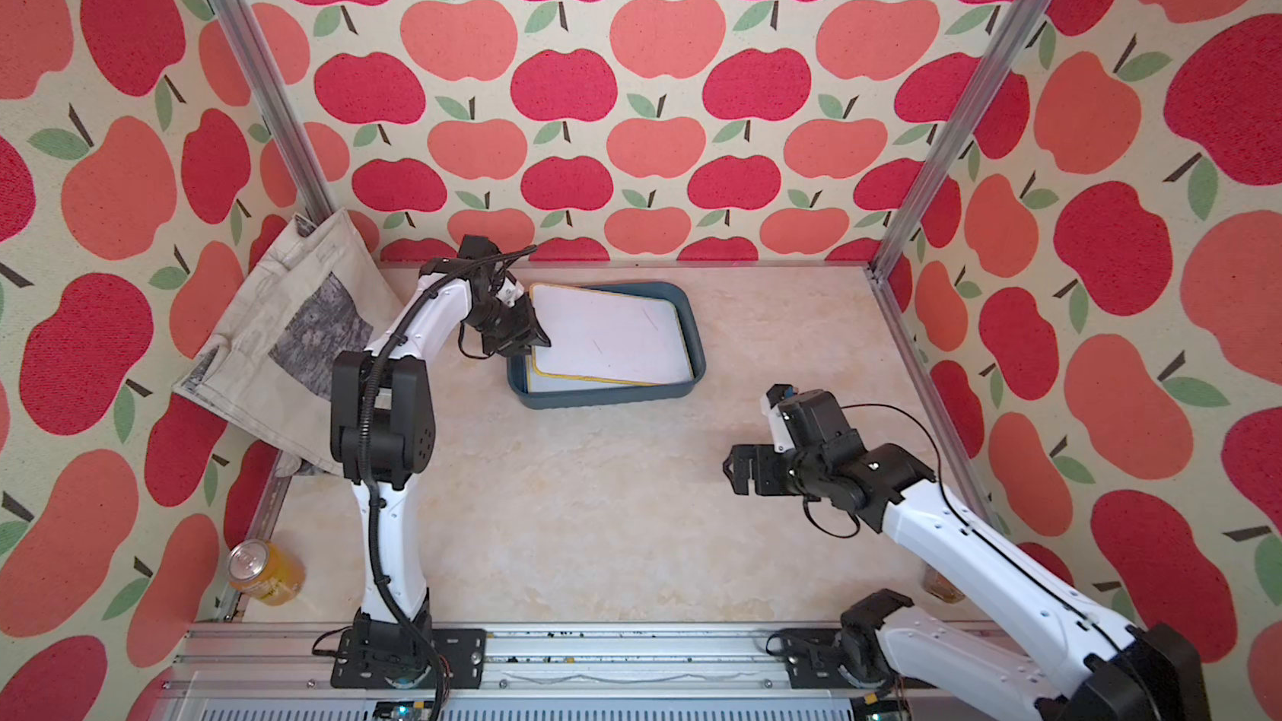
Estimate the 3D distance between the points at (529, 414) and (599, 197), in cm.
46.4
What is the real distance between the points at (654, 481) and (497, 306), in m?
0.388
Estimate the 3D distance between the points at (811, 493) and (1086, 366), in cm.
44.0
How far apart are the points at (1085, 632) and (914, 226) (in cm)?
89.9
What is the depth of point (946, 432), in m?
1.022
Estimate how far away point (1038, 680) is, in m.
0.488
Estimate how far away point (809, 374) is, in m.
1.052
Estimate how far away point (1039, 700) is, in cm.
46.8
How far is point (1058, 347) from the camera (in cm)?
79.4
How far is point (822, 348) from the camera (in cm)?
110.3
